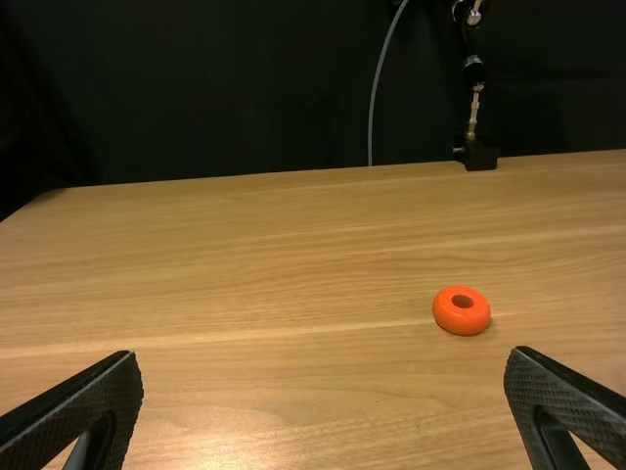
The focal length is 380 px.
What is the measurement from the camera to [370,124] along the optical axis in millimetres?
657

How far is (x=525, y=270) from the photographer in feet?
1.180

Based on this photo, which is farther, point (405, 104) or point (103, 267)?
point (405, 104)

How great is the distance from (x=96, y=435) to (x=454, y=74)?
702 mm

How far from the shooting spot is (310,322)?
31.6 centimetres

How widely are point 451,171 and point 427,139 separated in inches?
5.51

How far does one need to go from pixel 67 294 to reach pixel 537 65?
2.516 ft

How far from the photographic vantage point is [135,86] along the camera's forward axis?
62.3cm

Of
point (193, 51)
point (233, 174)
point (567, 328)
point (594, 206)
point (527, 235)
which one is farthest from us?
point (233, 174)

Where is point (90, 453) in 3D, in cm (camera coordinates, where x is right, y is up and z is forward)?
(-3.9, -3.8, 6.5)

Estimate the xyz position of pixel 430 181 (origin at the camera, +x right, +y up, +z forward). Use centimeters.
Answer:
(16.5, 7.4, 55.0)

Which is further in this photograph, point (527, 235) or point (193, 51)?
point (193, 51)

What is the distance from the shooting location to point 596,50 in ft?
2.108

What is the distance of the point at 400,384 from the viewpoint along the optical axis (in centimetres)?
25.9

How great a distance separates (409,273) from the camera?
14.42 inches

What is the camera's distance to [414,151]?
70.1 cm

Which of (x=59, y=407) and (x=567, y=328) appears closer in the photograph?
(x=59, y=407)

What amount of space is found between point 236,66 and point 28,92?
0.335m

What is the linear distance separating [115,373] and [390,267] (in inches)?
12.71

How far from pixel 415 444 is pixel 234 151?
0.576m

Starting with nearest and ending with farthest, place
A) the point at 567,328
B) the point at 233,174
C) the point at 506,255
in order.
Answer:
1. the point at 567,328
2. the point at 506,255
3. the point at 233,174

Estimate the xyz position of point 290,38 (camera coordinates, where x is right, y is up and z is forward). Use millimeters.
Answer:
(-40, 309, 604)

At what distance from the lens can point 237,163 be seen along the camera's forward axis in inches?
27.51
